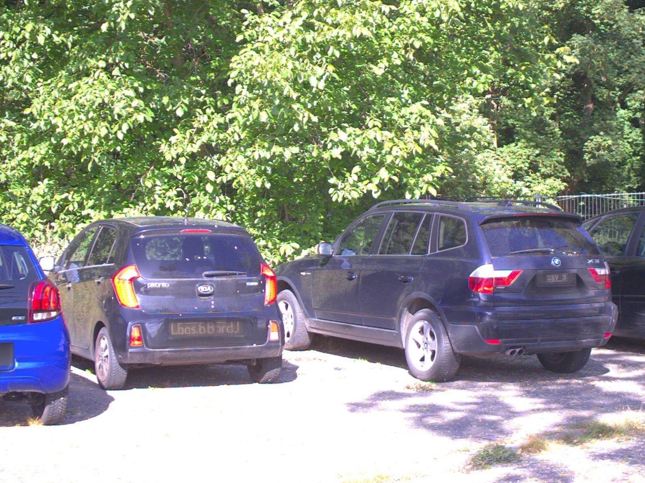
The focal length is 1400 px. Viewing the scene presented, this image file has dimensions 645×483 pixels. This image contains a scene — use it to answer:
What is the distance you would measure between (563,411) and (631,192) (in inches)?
1365

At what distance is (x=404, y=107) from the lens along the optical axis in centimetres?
2019

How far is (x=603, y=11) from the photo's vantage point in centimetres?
3841

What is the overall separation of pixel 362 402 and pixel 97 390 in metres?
2.32

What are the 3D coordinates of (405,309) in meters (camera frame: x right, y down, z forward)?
(0.80, 0.65, 13.36)

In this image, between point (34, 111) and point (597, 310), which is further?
point (34, 111)

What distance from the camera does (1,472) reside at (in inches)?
333

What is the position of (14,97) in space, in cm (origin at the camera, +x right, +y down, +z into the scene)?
(-501, -233, 2277)

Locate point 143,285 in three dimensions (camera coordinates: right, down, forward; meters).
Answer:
(-1.51, 0.37, 11.80)

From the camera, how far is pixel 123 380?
1176 centimetres

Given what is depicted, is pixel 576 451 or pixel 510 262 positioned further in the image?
pixel 510 262

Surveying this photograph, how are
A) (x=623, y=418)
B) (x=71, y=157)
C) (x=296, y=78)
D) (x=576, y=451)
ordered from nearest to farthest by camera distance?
(x=576, y=451) → (x=623, y=418) → (x=296, y=78) → (x=71, y=157)

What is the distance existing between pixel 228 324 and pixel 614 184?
35.4 metres

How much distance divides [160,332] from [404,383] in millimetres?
2500

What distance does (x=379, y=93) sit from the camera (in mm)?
20292

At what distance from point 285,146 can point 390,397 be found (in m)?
7.94

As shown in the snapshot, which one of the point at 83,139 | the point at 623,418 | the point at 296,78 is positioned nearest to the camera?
the point at 623,418

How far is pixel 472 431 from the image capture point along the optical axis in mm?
10177

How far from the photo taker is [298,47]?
20325 millimetres

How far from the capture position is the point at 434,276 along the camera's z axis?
513 inches

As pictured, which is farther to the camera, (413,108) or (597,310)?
(413,108)

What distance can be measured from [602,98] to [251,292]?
28836mm

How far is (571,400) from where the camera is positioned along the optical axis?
11.9 meters
